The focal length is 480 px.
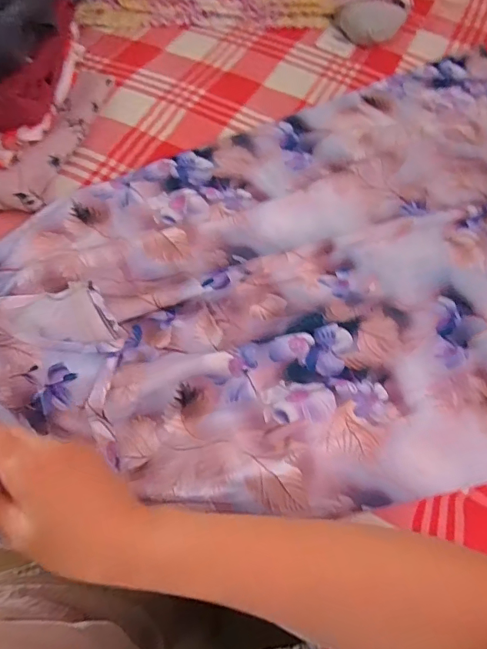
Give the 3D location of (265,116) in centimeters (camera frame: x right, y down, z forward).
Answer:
(2.6, -24.8, 57.6)

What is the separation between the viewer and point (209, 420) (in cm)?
37.9

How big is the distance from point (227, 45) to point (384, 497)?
58.8cm

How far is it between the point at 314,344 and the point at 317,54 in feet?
1.48

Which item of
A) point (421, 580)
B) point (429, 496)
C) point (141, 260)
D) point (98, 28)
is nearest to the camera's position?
point (421, 580)

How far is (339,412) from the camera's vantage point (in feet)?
1.28

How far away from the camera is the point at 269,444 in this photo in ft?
1.25

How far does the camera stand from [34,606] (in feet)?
1.52

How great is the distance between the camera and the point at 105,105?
0.56 m

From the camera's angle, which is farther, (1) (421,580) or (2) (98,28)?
(2) (98,28)

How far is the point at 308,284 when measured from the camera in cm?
45.8

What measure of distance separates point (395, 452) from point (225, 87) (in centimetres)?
47.5

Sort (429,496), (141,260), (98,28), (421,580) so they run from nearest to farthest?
(421,580) → (429,496) → (141,260) → (98,28)

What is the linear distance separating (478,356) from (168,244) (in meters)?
0.30

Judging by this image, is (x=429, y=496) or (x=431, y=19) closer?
(x=429, y=496)

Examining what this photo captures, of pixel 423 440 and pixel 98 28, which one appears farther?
pixel 98 28

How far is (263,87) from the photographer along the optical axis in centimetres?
60.8

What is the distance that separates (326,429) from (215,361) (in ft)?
0.34

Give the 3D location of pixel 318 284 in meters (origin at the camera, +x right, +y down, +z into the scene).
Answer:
(0.071, -0.038, 0.457)

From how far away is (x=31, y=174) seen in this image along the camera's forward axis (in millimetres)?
473

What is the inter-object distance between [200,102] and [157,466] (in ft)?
1.39

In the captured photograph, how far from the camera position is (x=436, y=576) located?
0.28 metres

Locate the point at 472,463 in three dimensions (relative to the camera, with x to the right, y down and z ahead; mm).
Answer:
(194, 118, 412)
